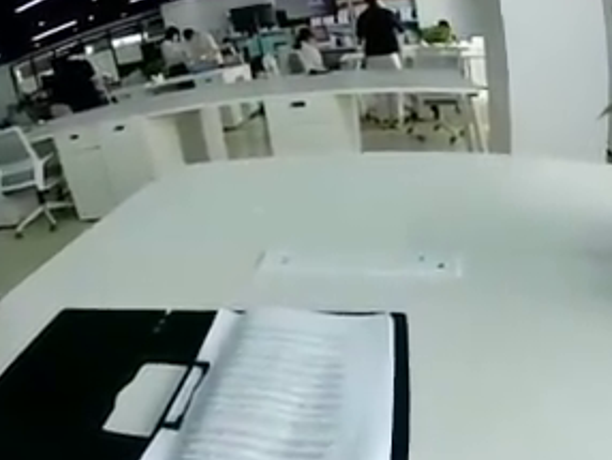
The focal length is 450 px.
Q1. what is distance of the spot at pixel (123, 317) to the camera
A1. 57 cm

Q2. Estimate depth: the spot at pixel (418, 54).
A2. 470 cm

Q3. Where along the depth axis is the spot at pixel (112, 441), counting from the camera?
A3. 36 cm

Q4. Find the distance between the spot at pixel (324, 20) and the camera.
A4. 493 cm

Q5. From the camera, how far is the spot at pixel (523, 272)?
A5. 59 cm

Q6. Camera distance of the spot at pixel (499, 37)?
A6. 248 cm

Q7. Compute the depth of the spot at pixel (497, 103) in camera coordinates.
A7. 278 cm

